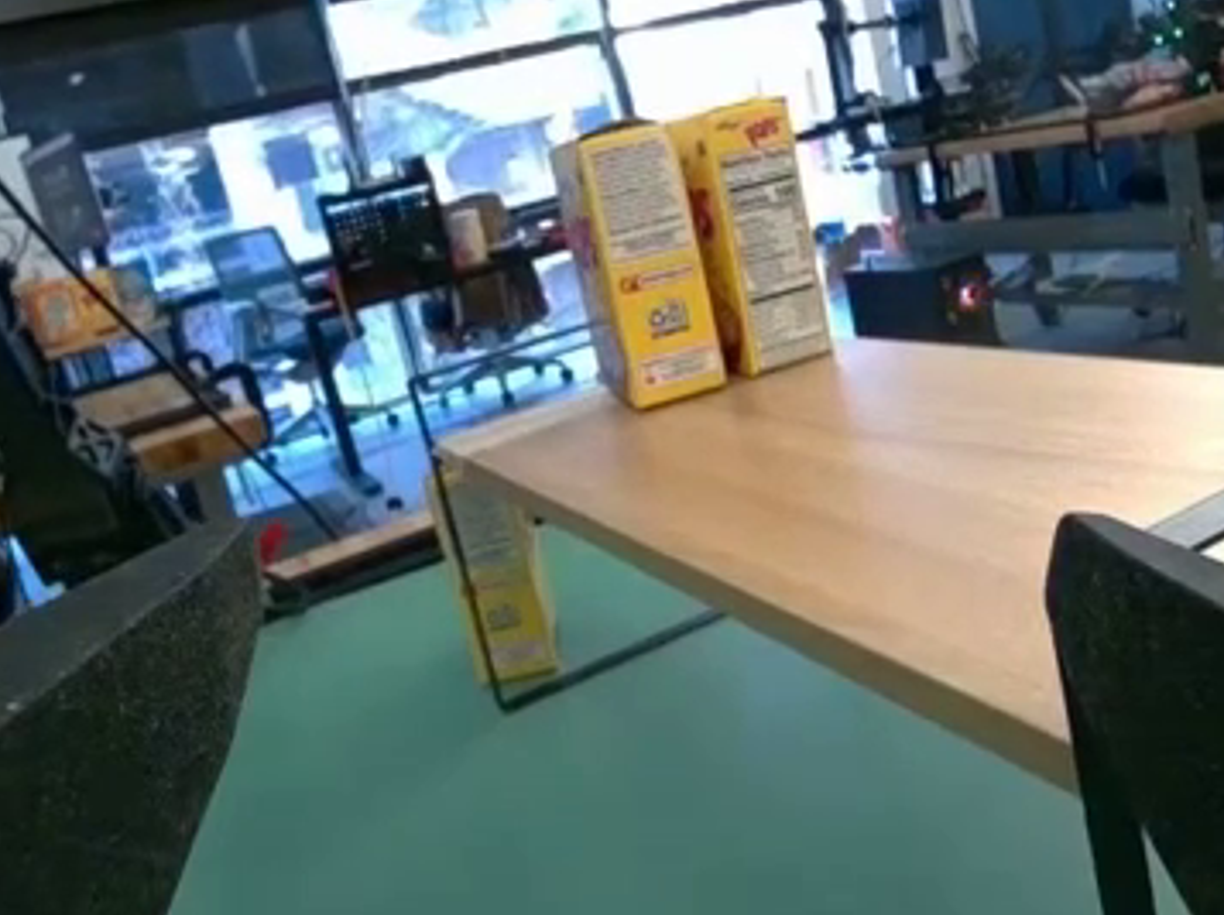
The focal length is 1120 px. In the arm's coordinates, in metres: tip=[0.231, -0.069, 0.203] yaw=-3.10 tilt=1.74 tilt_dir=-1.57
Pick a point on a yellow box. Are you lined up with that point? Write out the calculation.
Yellow box: at (738, 138)
Where the gripper would land if lowered straight down: below the picture
Error right in the picture ~ 0.073 m
Error up in the picture ~ 0.410 m
Picture right, in the arm's axes = (cos(yaw), sin(yaw)) = (cos(-3.10), sin(-3.10)) = (-0.999, -0.042)
Picture up, in the arm's axes = (-sin(yaw), cos(yaw)) = (0.042, -0.999)
Move = error right * picture right + error up * picture up = 0.073 * (-0.999, -0.042) + 0.410 * (0.042, -0.999) = (-0.056, -0.413) m
New position = tip + move = (0.231, -0.069) + (-0.056, -0.413) = (0.175, -0.482) m
Distance to move = sqrt((-0.056)**2 + (-0.413)**2) = 0.417 m
Lined up (within 0.02 m)? 0.417 >= 0.02, so no
